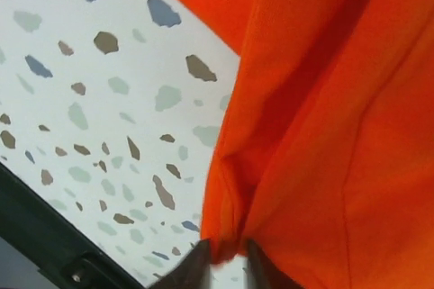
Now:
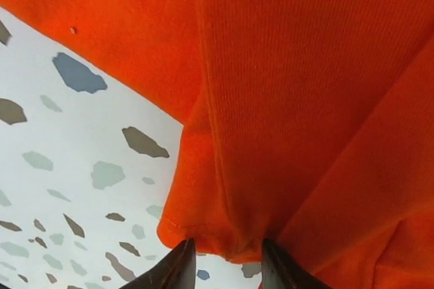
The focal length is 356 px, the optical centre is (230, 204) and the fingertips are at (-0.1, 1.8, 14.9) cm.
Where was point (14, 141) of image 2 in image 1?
[105, 68]
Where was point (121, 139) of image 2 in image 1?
[183, 65]
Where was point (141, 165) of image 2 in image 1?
[195, 88]
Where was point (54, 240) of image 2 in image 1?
[114, 164]
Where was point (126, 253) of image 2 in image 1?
[170, 175]
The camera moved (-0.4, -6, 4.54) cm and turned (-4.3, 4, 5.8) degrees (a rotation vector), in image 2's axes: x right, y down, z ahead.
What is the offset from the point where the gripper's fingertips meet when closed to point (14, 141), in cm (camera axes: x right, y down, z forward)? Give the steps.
In image 1: (105, 68)
Lens distortion: small
With the camera's turn undone = (105, 68) rotated by (4.3, -4, -5.8) degrees = (56, 48)
Parallax in y = 48 − 141 = -93 px
Pixels from centre = 48 − 204 = -156 px
Depth = (focal length × move down − pixels from centre × move ahead) / parallax = (356 × (-6) − (-156) × 4.54) / (-93) = (-2136 − (-708.24)) / (-93) = -1427.76 / (-93) = 15.4 cm
Right of the camera ≈ -9.5 cm
Down from the camera ≈ -2.8 cm
Offset = (right, down, depth) − fingertips = (-9.5, -2.8, 15.4) − (-0.1, 1.8, 14.9) = (-9.4, -4.6, 0.5) cm
Is that point where the fingertips would close? no
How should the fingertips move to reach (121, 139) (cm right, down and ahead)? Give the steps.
In image 1: (183, 65)
Lens distortion: small
With the camera's turn undone = (183, 65) rotated by (4.3, -4, -5.8) degrees = (140, 38)
Parallax in y = 38 − 139 = -101 px
Pixels from centre = 38 − 204 = -166 px
Depth = (focal length × move down − pixels from centre × move ahead) / parallax = (356 × (-6) − (-166) × 4.54) / (-101) = (-2136 − (-753.64)) / (-101) = -1382.36 / (-101) = 13.7 cm
Right of the camera = (x − centre x) × depth / focal length = (121 − 230) × 13.7 / 356 = -4.2 cm
Down from the camera = (y − centre y) × depth / focal length = (139 − 204) × 13.7 / 356 = -2.5 cm
Offset = (right, down, depth) − fingertips = (-4.2, -2.5, 13.7) − (-0.1, 1.8, 14.9) = (-4.1, -4.3, -1.2) cm
Is that point where the fingertips would close? no
